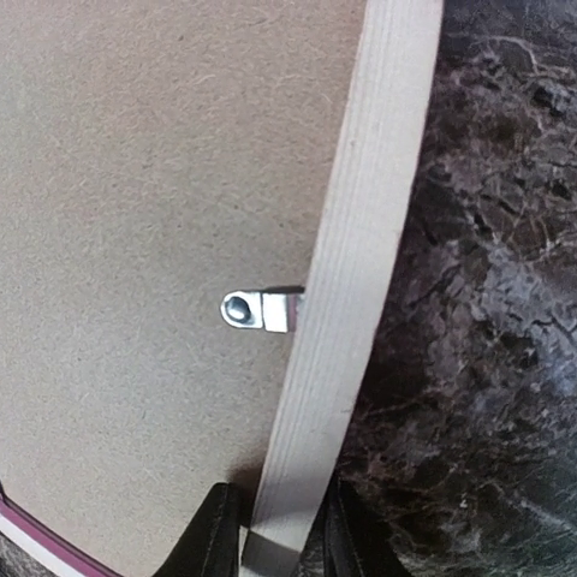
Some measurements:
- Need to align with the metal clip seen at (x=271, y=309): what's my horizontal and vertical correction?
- 2 millimetres to the left, 45 millimetres up
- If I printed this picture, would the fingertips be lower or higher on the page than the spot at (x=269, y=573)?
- higher
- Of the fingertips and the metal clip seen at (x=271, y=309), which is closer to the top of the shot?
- the metal clip seen at (x=271, y=309)
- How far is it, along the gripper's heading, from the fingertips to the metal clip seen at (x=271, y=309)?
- 15 millimetres
